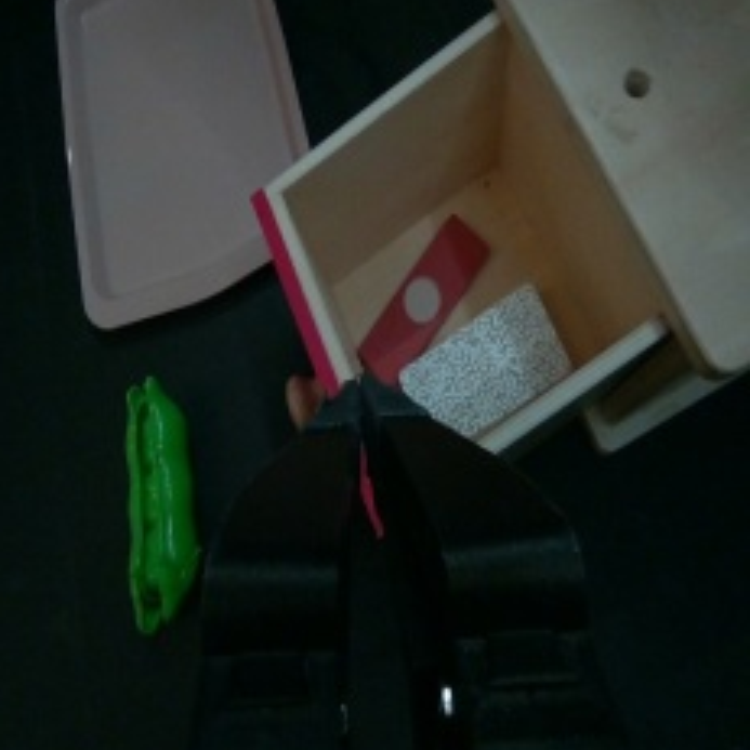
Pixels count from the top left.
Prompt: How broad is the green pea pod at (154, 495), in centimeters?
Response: 3.0 cm.

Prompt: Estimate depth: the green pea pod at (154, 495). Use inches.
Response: 9.5 in.

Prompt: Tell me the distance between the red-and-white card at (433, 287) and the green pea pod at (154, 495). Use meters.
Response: 0.159 m.

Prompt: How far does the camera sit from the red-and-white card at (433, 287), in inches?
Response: 10.5 in.

